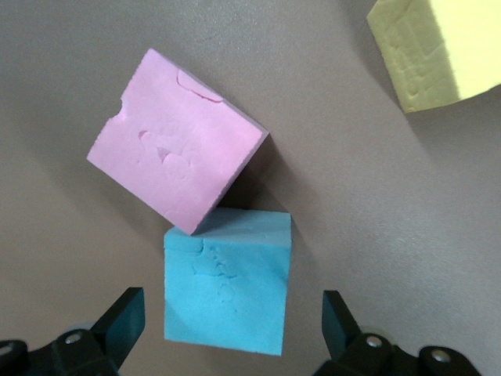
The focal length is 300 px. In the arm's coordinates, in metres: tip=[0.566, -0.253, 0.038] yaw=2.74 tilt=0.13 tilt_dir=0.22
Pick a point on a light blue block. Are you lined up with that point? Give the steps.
Light blue block: at (228, 286)
Where the gripper would land: (233, 306)
Offset right in the picture ≈ 0.000 m
Offset up in the picture ≈ 0.018 m
Picture right, in the arm's axes = (cos(yaw), sin(yaw)) = (cos(2.74), sin(2.74)) = (-0.920, 0.391)
Picture up, in the arm's axes = (-sin(yaw), cos(yaw)) = (-0.391, -0.920)
Move = offset right × picture right + offset up × picture up = 0.000 × (-0.920, 0.391) + 0.018 × (-0.391, -0.920) = (-0.007, -0.017) m
Target = tip + move = (0.566, -0.253) + (-0.007, -0.017) = (0.559, -0.270) m
Distance to move = √((-0.007)² + (-0.017)²) = 0.018 m
Lined up (within 0.02 m)? 0.018 < 0.02, so yes
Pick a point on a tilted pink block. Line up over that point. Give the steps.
Tilted pink block: at (176, 141)
Where the gripper would land: (233, 306)
Offset right in the picture ≈ -0.021 m
Offset up in the picture ≈ 0.089 m
Picture right, in the arm's axes = (cos(yaw), sin(yaw)) = (cos(2.74), sin(2.74)) = (-0.920, 0.391)
Picture up, in the arm's axes = (-sin(yaw), cos(yaw)) = (-0.391, -0.920)
Move = offset right × picture right + offset up × picture up = -0.021 × (-0.920, 0.391) + 0.089 × (-0.391, -0.920) = (-0.015, -0.090) m
Target = tip + move = (0.566, -0.253) + (-0.015, -0.090) = (0.551, -0.343) m
Distance to move = √((-0.015)² + (-0.090)²) = 0.091 m
Lined up already (within 0.02 m)? 0.091 ≥ 0.02, so no
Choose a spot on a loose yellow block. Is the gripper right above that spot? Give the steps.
Loose yellow block: at (438, 47)
Where the gripper would land: (233, 306)
Offset right in the picture ≈ 0.088 m
Offset up in the picture ≈ 0.123 m
Picture right, in the arm's axes = (cos(yaw), sin(yaw)) = (cos(2.74), sin(2.74)) = (-0.920, 0.391)
Picture up, in the arm's axes = (-sin(yaw), cos(yaw)) = (-0.391, -0.920)
Move = offset right × picture right + offset up × picture up = 0.088 × (-0.920, 0.391) + 0.123 × (-0.391, -0.920) = (-0.129, -0.079) m
Target = tip + move = (0.566, -0.253) + (-0.129, -0.079) = (0.437, -0.332) m
Distance to move = √((-0.129)² + (-0.079)²) = 0.151 m
Lined up (within 0.02 m)? 0.151 ≥ 0.02, so no
